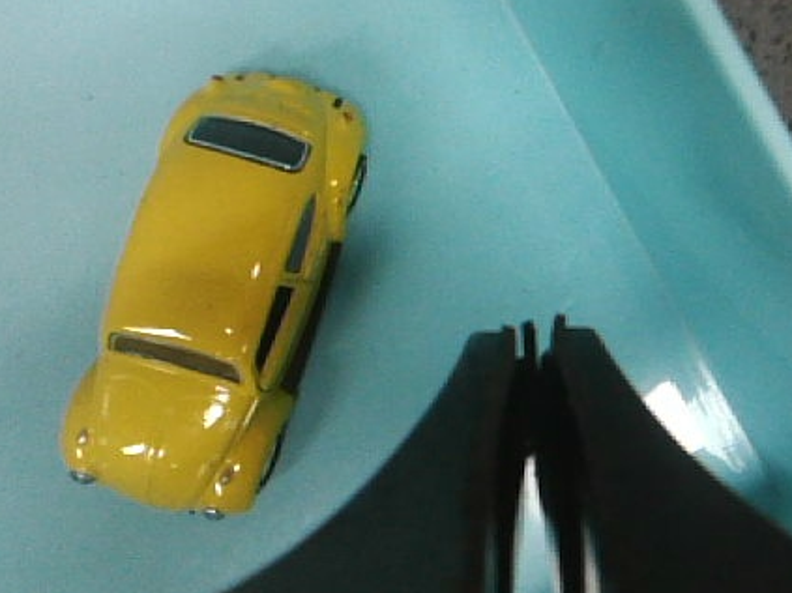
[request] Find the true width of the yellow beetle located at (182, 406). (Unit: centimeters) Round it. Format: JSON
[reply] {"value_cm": 4}
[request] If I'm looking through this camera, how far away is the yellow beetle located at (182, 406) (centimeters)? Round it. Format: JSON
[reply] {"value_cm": 20}
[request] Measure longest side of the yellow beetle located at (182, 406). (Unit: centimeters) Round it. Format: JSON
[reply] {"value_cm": 10}
